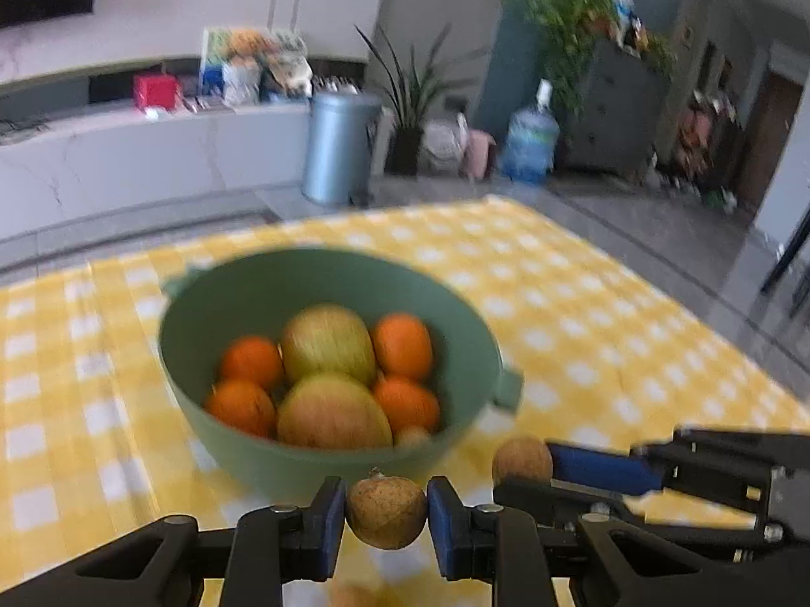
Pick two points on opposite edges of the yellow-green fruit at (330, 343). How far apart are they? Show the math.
Actual span ≈ 5.9 cm
Endpoints: (281, 342), (371, 345)
Span in pixels = √((371 − 281)² + (345 − 342)²) = 90 px
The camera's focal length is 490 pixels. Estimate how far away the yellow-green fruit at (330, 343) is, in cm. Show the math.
Distance from the camera = focal length × actual span / span in pixels = 490 × 5.9 / 90 = 32.1 cm
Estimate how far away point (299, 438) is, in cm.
25.3
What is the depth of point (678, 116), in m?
3.643
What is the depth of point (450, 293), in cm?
32.9
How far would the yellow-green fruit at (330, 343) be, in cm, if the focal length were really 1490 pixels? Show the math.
Distance from the camera = focal length × actual span / span in pixels = 1490 × 5.9 / 90 = 97.7 cm
